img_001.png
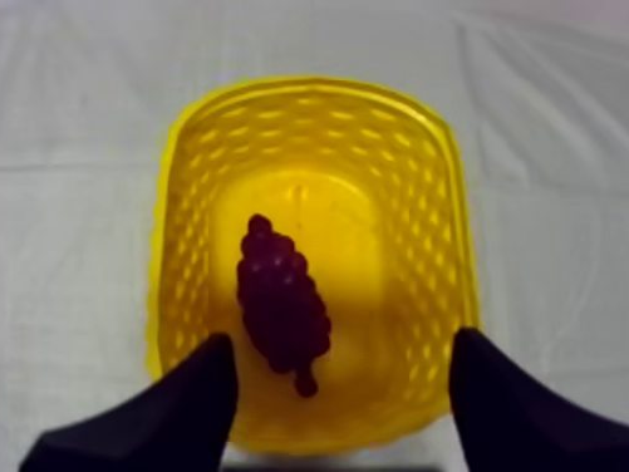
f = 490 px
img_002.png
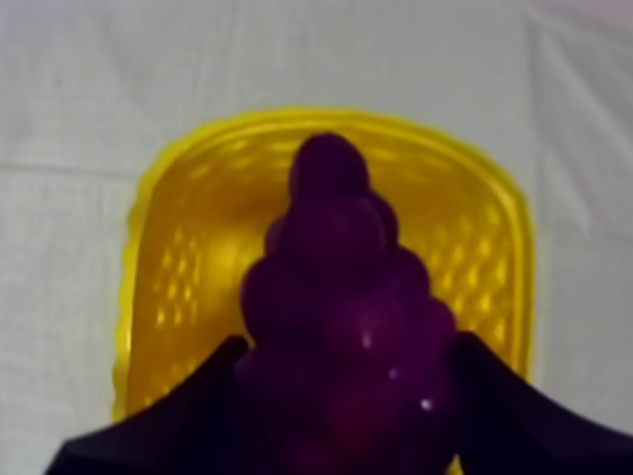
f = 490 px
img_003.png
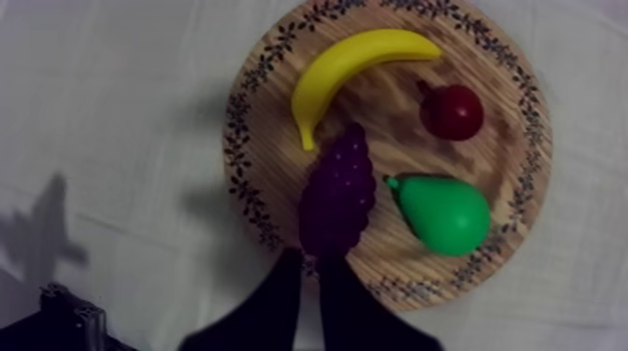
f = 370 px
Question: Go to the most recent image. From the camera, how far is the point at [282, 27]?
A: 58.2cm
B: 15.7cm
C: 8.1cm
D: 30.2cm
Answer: D

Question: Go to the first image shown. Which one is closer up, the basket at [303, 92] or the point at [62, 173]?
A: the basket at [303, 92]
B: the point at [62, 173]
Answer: A

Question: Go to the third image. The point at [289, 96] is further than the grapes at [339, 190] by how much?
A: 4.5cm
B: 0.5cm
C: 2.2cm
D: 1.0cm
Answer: A

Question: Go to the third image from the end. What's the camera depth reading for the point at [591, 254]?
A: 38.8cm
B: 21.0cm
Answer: A

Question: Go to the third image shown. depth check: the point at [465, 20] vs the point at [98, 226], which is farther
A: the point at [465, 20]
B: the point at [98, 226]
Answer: B

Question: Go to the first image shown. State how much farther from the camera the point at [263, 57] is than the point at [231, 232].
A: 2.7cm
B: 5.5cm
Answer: B

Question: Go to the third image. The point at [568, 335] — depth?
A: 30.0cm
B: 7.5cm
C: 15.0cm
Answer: A

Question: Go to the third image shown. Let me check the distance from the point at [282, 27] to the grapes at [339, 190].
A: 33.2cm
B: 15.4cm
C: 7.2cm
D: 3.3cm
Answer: B

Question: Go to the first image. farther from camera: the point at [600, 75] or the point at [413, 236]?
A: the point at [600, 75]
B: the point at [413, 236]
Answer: A

